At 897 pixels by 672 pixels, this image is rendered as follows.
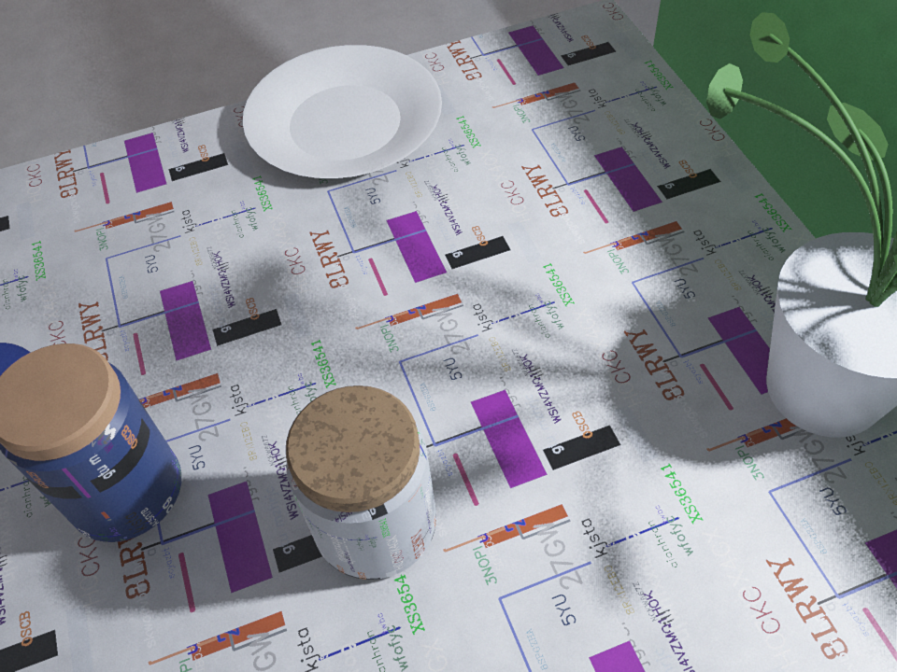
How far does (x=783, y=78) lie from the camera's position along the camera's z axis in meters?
0.786

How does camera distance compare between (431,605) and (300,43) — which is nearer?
(431,605)

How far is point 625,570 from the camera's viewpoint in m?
0.554

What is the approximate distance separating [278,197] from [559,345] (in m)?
0.282

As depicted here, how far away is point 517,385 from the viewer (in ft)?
2.091

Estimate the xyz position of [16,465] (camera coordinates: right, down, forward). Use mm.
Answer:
(-243, 73, 497)

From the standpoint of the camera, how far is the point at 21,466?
0.496 metres

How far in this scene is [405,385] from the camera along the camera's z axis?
2.109ft

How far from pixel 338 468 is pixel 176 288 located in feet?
0.978

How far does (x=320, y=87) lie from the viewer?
83.4 cm

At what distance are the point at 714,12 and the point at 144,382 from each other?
2.061ft

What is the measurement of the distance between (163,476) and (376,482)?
17.3 centimetres

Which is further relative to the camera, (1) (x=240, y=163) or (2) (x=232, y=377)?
(1) (x=240, y=163)

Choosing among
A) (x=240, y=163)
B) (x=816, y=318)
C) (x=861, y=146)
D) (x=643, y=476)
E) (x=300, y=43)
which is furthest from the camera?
(x=300, y=43)

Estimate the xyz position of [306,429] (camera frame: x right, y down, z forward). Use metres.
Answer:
(-0.080, 0.053, 0.494)

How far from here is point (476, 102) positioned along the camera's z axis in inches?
32.23

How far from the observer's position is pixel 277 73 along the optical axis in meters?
0.828
